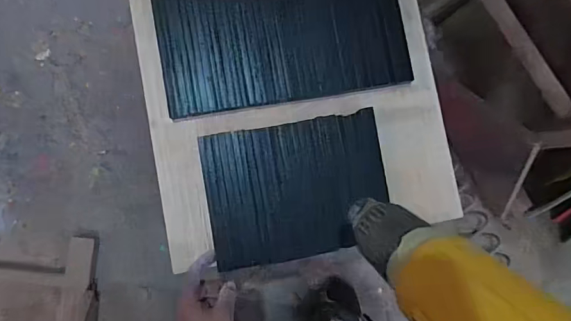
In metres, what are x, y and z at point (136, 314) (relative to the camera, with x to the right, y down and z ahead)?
(-0.377, 0.389, 1.028)

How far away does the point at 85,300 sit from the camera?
96.6 centimetres

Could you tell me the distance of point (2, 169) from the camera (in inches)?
39.08

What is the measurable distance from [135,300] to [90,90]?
1.800ft

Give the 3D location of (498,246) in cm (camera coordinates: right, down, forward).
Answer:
(53.9, 21.8, 108.1)

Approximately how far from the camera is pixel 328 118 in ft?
1.831

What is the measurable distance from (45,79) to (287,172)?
0.804 m

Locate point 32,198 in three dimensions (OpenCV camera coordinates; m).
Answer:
(-0.641, 0.095, 1.010)

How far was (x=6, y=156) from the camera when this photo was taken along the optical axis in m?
0.995

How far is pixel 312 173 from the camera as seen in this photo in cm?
55.1

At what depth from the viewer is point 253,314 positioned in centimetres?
107.0

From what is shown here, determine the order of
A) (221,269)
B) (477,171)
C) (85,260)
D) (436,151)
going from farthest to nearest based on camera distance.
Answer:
(477,171) → (85,260) → (436,151) → (221,269)

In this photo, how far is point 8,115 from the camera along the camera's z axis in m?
0.997

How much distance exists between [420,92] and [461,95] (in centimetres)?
51.3

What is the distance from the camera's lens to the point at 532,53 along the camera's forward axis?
761mm

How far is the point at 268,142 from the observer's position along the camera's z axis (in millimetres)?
545

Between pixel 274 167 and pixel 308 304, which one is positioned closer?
pixel 274 167

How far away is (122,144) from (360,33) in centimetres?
70.7

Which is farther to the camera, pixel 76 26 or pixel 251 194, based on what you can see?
pixel 76 26

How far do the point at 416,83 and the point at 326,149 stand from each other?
163 mm

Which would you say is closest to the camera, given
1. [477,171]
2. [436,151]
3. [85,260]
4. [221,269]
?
[221,269]

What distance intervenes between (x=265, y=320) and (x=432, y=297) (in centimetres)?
88.3

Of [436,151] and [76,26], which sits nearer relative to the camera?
[436,151]
